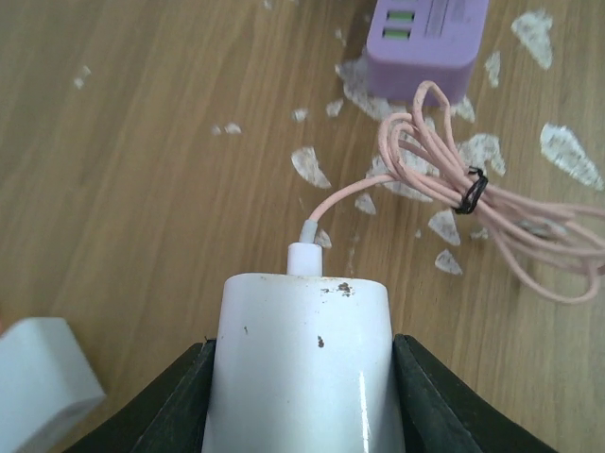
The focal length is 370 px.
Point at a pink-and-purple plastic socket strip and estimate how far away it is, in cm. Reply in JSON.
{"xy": [421, 40], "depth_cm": 16.3}
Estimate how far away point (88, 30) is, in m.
0.257
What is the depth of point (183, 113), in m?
0.221
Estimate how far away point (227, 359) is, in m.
0.083
